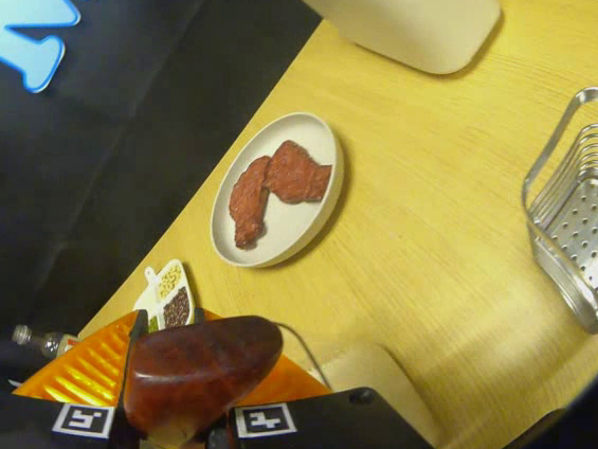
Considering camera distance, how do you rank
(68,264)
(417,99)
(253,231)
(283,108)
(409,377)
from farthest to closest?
(68,264) > (283,108) > (253,231) > (417,99) > (409,377)

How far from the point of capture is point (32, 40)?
0.356m

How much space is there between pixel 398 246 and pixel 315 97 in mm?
286

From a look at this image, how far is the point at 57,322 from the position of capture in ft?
2.173

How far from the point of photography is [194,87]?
538mm

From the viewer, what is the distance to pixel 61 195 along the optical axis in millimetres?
526

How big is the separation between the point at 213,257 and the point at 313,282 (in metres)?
0.197

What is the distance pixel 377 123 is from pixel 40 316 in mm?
844

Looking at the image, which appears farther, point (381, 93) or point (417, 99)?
point (381, 93)

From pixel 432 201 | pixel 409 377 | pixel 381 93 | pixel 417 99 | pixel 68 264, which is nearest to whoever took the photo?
pixel 409 377

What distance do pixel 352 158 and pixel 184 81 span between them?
0.359 m

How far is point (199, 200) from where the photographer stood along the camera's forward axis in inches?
23.35

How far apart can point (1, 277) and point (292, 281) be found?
0.664m

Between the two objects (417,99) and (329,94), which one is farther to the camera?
(329,94)

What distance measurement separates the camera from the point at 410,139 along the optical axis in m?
0.324

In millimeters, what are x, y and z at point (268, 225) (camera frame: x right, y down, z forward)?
(-38, 1, 424)

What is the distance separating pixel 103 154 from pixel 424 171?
529 millimetres

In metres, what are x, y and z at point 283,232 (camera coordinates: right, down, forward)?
(-0.018, 0.011, 0.402)

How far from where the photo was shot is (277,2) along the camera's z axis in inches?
20.50

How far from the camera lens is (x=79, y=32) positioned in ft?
1.284

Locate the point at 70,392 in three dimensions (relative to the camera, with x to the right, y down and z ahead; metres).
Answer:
(-0.057, 0.059, 0.070)

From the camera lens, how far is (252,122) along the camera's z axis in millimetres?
565

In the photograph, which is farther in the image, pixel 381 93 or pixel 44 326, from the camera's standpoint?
pixel 44 326
